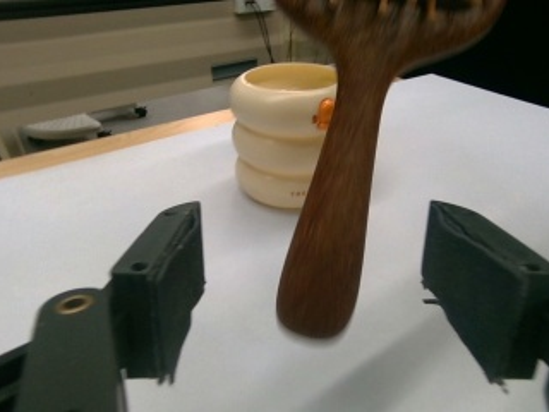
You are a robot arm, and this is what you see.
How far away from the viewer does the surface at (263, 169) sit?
29.7 centimetres
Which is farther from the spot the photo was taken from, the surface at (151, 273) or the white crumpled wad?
not in this picture
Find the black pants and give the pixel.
not in frame
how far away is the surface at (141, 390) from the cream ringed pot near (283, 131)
18.4 centimetres
